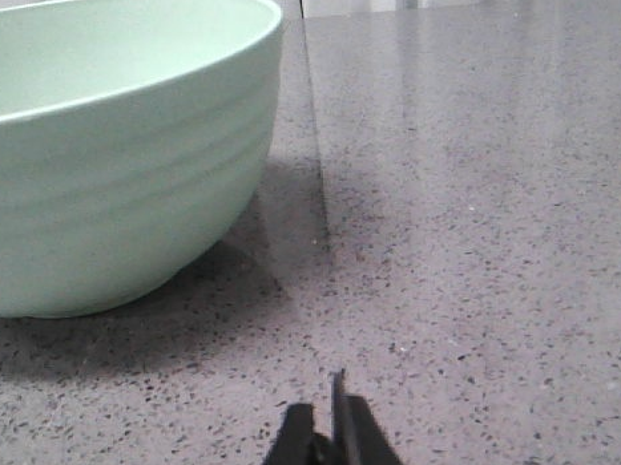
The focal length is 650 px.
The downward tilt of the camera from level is 29°.
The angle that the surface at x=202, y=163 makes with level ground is 74°.
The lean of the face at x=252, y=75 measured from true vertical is 9°.
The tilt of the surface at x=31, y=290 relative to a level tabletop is 60°.
